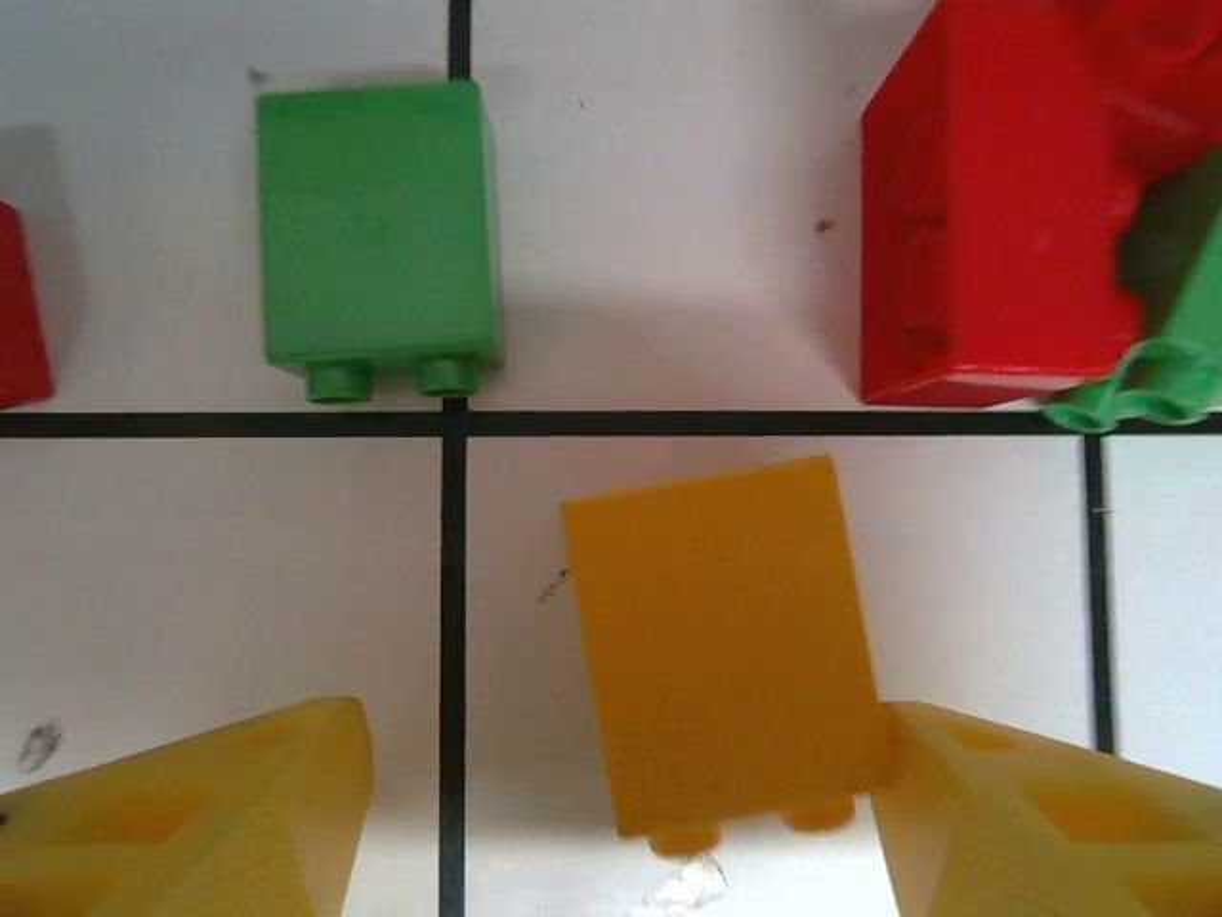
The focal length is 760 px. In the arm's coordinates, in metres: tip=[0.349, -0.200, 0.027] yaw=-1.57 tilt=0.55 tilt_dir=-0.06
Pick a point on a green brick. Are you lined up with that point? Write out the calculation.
Green brick: at (379, 230)
Spot straight below the gripper: (618, 738)
Offset right in the image ~ -0.032 m
Offset up in the image ~ 0.067 m
Image right, in the arm's axes = (cos(yaw), sin(yaw)) = (cos(-1.57), sin(-1.57)) = (0.001, -1.000)
Image up, in the arm's axes = (-sin(yaw), cos(yaw)) = (1.000, 0.001)
Move = offset right * image right + offset up * image up = -0.032 * (0.001, -1.000) + 0.067 * (1.000, 0.001) = (0.067, 0.032) m
New position = tip + move = (0.349, -0.200) + (0.067, 0.032) = (0.416, -0.168) m
Distance to move = sqrt(0.067**2 + 0.032**2) = 0.074 m
Lined up (within 0.02 m)? 0.074 >= 0.02, so no
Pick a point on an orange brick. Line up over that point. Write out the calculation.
Orange brick: at (716, 640)
Spot straight below the gripper: (618, 738)
Offset right in the image ~ 0.011 m
Offset up in the image ~ 0.014 m
Image right, in the arm's axes = (cos(yaw), sin(yaw)) = (cos(-1.57), sin(-1.57)) = (0.001, -1.000)
Image up, in the arm's axes = (-sin(yaw), cos(yaw)) = (1.000, 0.001)
Move = offset right * image right + offset up * image up = 0.011 * (0.001, -1.000) + 0.014 * (1.000, 0.001) = (0.014, -0.011) m
New position = tip + move = (0.349, -0.200) + (0.014, -0.011) = (0.363, -0.211) m
Distance to move = sqrt(0.014**2 + (-0.011)**2) = 0.018 m
Lined up to begin with (within 0.02 m)? 0.018 < 0.02, so yes
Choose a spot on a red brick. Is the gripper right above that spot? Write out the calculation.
Red brick: at (993, 230)
Spot straight below the gripper: (618, 738)
Offset right in the image ~ 0.044 m
Offset up in the image ~ 0.061 m
Image right, in the arm's axes = (cos(yaw), sin(yaw)) = (cos(-1.57), sin(-1.57)) = (0.001, -1.000)
Image up, in the arm's axes = (-sin(yaw), cos(yaw)) = (1.000, 0.001)
Move = offset right * image right + offset up * image up = 0.044 * (0.001, -1.000) + 0.061 * (1.000, 0.001) = (0.061, -0.044) m
New position = tip + move = (0.349, -0.200) + (0.061, -0.044) = (0.410, -0.244) m
Distance to move = sqrt(0.061**2 + (-0.044)**2) = 0.075 m
Lined up (within 0.02 m)? 0.075 >= 0.02, so no
